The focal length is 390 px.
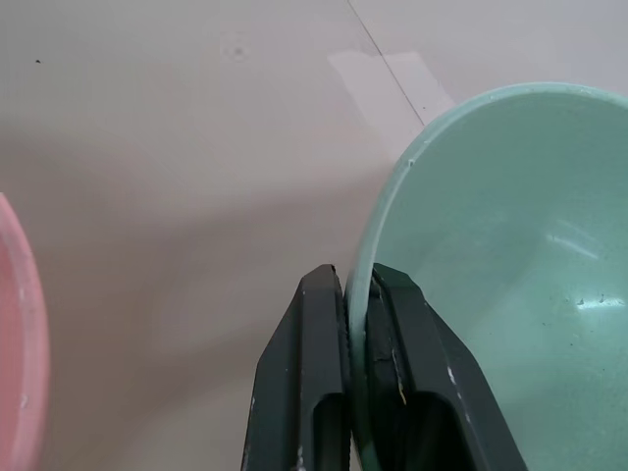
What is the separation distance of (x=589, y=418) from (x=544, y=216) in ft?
0.23

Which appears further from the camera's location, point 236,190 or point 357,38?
point 357,38

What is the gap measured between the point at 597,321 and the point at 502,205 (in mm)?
57

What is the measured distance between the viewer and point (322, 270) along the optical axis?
0.08m

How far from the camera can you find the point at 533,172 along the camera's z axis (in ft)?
0.39

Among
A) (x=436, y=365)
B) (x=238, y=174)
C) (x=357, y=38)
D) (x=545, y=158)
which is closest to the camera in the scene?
(x=436, y=365)

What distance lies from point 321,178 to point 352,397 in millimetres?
117

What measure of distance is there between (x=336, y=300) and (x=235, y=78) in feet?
0.46

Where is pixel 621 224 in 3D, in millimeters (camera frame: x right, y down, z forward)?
(105, -4, 129)

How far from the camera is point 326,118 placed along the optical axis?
187mm

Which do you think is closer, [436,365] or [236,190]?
[436,365]

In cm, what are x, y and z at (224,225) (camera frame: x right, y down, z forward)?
(-3.2, -0.4, 14.6)

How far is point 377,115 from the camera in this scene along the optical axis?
0.20 m

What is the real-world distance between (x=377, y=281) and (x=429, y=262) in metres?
0.05

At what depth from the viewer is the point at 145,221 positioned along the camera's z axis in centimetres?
13.9

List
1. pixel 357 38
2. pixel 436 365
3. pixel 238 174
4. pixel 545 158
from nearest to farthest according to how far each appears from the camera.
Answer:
pixel 436 365, pixel 545 158, pixel 238 174, pixel 357 38

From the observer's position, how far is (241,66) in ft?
0.60

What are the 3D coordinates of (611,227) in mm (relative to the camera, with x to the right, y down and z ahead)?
(103, -3, 130)

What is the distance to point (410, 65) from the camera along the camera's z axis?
225 mm

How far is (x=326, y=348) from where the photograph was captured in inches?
2.46

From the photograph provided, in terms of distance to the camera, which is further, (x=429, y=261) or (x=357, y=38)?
(x=357, y=38)

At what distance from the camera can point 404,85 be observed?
21.6 cm
